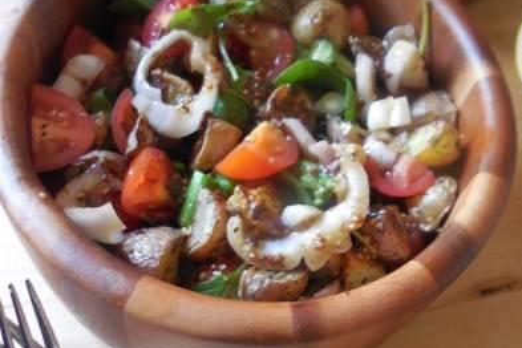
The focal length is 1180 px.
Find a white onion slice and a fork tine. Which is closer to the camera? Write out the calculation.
White onion slice: at (179, 112), depth ≈ 44.4 cm
Fork tine: at (28, 347), depth ≈ 40.1 cm
Depths: 40.1 < 44.4
Answer: fork tine
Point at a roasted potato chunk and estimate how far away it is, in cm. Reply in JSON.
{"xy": [207, 226], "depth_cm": 41.6}
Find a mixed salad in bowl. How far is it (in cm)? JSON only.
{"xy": [250, 129], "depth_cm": 45.9}
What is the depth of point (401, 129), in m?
0.467
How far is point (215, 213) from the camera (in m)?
0.417
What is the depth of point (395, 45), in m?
0.478
